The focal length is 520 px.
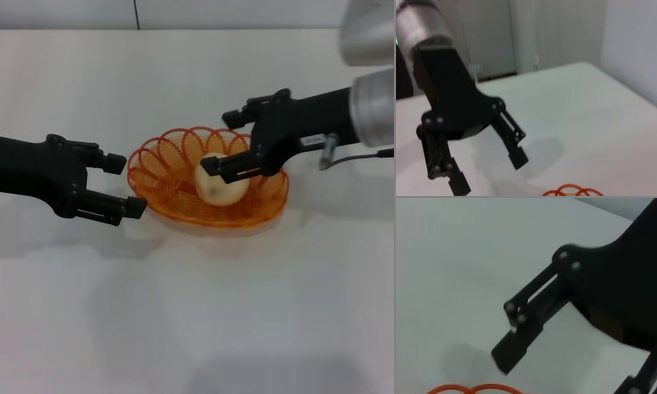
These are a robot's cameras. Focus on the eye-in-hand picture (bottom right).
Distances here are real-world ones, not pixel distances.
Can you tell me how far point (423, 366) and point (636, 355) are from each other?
0.228 m

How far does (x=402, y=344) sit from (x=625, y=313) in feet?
0.767

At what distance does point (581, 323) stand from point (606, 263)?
273 mm

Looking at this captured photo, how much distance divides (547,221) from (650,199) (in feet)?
0.626

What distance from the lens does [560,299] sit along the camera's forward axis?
304mm

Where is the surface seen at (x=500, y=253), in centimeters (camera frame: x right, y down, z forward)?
(-3.2, -5.3, 64.3)

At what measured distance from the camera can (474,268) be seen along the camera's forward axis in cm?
58.9

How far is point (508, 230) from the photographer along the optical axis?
0.704 meters

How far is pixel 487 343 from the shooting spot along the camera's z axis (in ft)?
1.572

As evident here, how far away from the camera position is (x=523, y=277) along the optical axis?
606 mm

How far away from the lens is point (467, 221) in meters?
0.692

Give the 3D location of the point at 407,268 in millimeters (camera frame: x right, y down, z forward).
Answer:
(-127, -30, 548)

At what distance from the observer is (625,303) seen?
0.905 feet

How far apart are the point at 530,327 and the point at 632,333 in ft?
0.195

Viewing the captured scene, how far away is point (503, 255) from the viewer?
639 mm

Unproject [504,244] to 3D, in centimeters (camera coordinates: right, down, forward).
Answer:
(-2.8, -6.6, 66.5)

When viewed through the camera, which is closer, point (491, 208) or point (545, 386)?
point (545, 386)

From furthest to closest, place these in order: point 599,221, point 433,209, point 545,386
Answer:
point 599,221 > point 433,209 > point 545,386

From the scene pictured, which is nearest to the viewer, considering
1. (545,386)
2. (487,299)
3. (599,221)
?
(545,386)

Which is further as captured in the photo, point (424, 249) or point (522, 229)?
point (522, 229)

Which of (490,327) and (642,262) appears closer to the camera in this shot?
(642,262)

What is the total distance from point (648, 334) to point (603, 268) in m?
0.044

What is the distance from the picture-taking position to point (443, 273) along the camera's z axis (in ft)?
1.842
